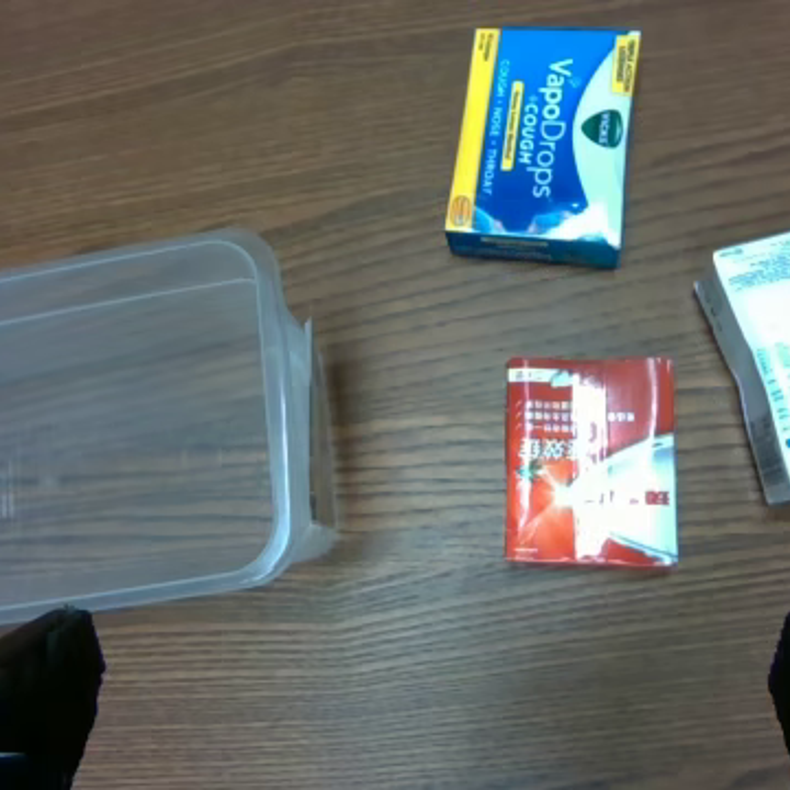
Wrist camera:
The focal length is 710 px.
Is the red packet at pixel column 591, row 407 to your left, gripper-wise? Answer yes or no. no
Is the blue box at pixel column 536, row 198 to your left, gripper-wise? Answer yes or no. no
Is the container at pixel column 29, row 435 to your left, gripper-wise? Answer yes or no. yes
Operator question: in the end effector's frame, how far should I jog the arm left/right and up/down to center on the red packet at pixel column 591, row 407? 6.9 centimeters to the right / 6.0 centimeters down
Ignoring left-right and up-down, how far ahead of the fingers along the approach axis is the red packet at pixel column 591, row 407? about 20.1 centimeters
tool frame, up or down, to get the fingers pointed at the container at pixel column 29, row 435 down
